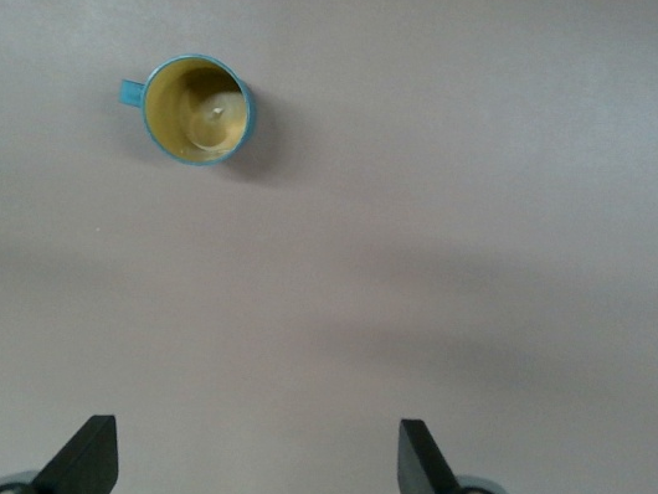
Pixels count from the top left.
In the left-right direction, the cup at pixel (195, 103) is displaced from the claw by 3.1 inches to the left.
In the gripper's forward direction, the gap from the tips to the cup at pixel (195, 103) measures 12.1 inches.
Seen from the wrist camera, the cup at pixel (195, 103) sits off the gripper axis vertically, at 6.6 inches up.
